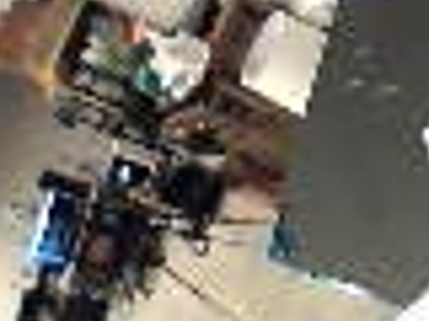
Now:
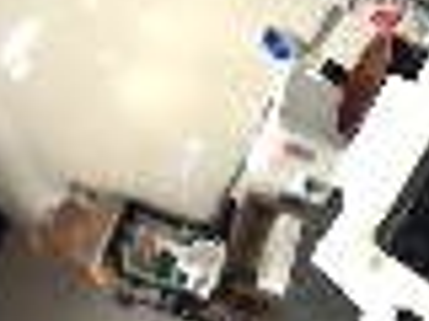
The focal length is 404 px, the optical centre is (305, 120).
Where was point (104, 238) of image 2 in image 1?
[62, 38]
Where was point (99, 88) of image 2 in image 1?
out of view
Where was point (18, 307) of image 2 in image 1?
out of view
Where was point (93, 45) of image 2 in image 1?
out of view
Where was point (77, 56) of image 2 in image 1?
out of view
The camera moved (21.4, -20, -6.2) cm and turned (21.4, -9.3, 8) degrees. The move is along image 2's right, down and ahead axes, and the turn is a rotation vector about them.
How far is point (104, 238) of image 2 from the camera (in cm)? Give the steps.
Match in image 1: (62, 38)
Lens distortion: too large to triangulate
Depth ≈ 225.6 cm
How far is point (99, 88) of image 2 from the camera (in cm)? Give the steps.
Match in image 1: out of view, so can't triangulate
Depth ≈ 144.3 cm
